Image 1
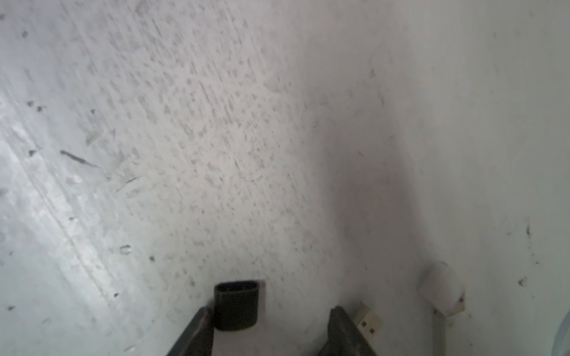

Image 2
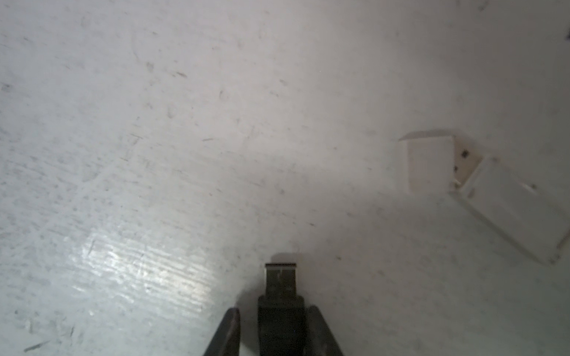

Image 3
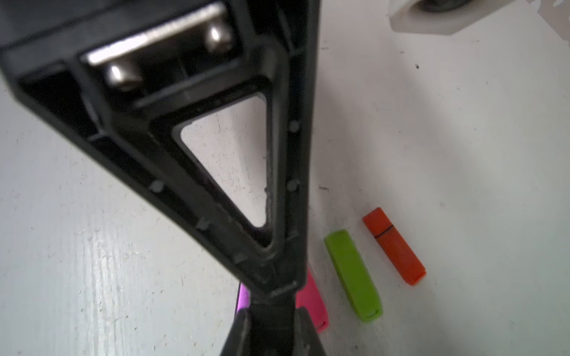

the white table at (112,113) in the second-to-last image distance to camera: 8.6 centimetres
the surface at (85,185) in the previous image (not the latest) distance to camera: 8.8 centimetres
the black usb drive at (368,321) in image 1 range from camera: 11.7 centimetres
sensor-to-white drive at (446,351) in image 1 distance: 13.2 centimetres
